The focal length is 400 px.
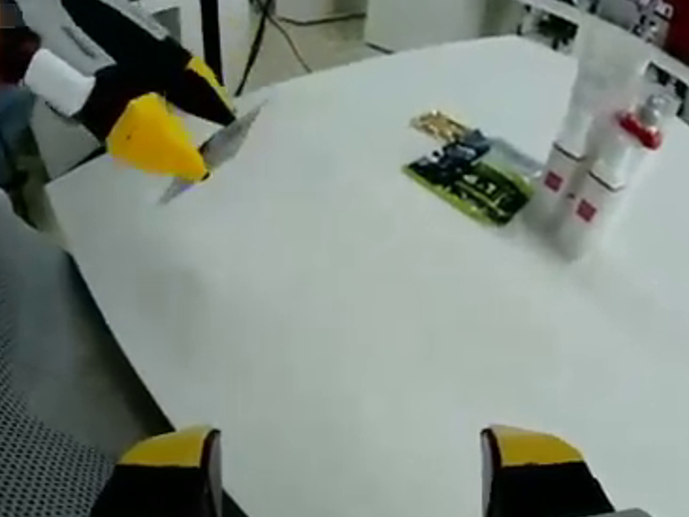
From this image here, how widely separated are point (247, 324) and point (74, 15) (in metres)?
0.22

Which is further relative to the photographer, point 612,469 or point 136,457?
point 612,469

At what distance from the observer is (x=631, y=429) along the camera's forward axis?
20.7 cm

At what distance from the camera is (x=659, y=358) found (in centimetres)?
24.8

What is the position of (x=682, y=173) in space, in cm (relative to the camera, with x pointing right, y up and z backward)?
(59.2, 15.0, -50.0)

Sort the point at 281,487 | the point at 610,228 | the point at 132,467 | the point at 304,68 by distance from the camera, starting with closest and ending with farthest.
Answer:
the point at 132,467 → the point at 281,487 → the point at 610,228 → the point at 304,68

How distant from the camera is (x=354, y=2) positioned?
3.41 metres

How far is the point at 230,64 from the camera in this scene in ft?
6.32

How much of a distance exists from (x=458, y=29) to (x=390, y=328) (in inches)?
110.03

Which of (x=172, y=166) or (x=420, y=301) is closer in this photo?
(x=172, y=166)

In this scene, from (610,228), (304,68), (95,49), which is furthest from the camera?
(304,68)

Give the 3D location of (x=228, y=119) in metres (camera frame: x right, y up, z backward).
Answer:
(-0.070, 0.084, -0.222)

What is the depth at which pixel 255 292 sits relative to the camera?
268 mm

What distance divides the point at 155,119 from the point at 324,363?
0.17 meters

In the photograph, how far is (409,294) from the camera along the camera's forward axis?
0.28 metres

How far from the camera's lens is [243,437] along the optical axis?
0.20 m

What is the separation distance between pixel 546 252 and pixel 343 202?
0.606 feet

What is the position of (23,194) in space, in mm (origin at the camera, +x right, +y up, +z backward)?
(-1475, 295, -1376)

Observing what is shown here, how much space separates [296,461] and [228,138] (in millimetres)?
173

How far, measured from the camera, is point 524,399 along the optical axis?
0.738 ft

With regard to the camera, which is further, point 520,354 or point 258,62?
point 258,62

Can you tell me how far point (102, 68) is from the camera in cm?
13.1

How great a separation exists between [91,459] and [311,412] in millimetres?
132
